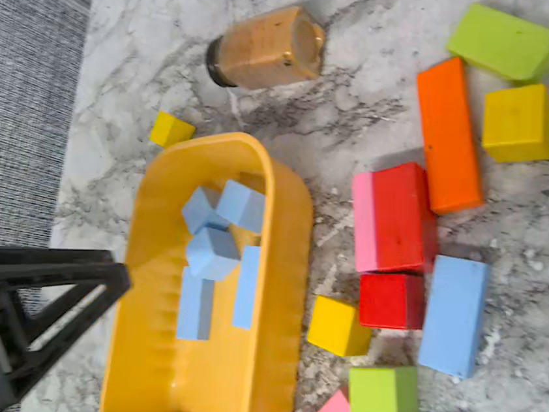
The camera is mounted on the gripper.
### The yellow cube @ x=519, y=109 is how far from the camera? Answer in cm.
23.5 cm or so.

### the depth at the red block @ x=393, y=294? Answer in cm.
About 26.1 cm from the camera.

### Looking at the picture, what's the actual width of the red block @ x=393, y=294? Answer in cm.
Just about 3.9 cm.

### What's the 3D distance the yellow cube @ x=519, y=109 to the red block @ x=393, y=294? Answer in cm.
About 11.8 cm, straight-line.

